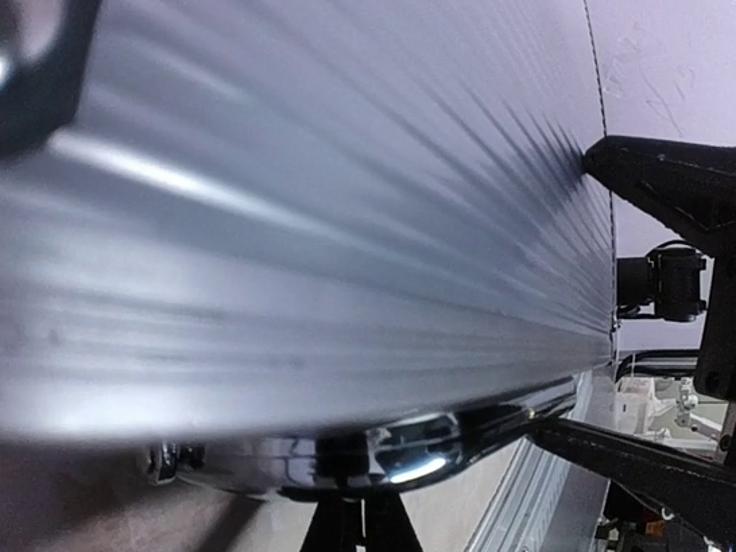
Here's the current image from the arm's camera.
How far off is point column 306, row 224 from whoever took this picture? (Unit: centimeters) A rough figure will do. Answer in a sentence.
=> In this image, the depth of point column 306, row 224 is roughly 6 centimeters.
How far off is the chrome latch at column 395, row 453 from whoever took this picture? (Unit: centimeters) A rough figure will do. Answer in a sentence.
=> In this image, the depth of the chrome latch at column 395, row 453 is roughly 8 centimeters.
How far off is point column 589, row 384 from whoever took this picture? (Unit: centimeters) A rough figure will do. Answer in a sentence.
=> In this image, the depth of point column 589, row 384 is roughly 48 centimeters.
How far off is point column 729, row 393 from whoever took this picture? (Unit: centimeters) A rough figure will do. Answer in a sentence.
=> In this image, the depth of point column 729, row 393 is roughly 12 centimeters.
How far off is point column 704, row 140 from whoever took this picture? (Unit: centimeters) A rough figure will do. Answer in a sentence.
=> In this image, the depth of point column 704, row 140 is roughly 59 centimeters.
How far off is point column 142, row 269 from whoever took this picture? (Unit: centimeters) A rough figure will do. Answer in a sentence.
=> In this image, the depth of point column 142, row 269 is roughly 4 centimeters.
